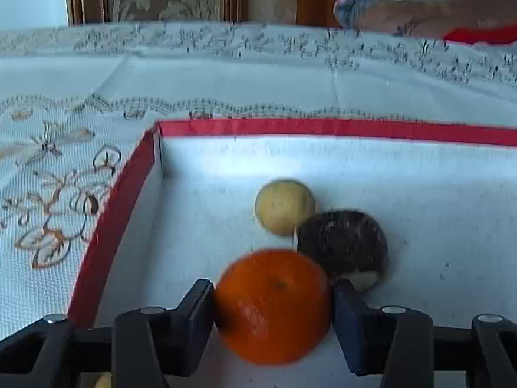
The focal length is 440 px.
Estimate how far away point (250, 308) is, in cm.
13.5
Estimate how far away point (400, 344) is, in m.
0.09
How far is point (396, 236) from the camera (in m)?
0.22
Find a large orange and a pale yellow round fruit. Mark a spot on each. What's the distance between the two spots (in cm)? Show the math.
Large orange: pixel (272, 295), depth ~ 13.6 cm
Pale yellow round fruit: pixel (285, 202), depth ~ 20.2 cm
Difference in the image plane ~ 2.7 cm
Depth difference = 20.2 - 13.6 = 6.6 cm
Straight-line distance = sqrt(difference in the image plane**2 + depth difference**2) = sqrt(2.7**2 + 6.6**2) = 7.1 cm
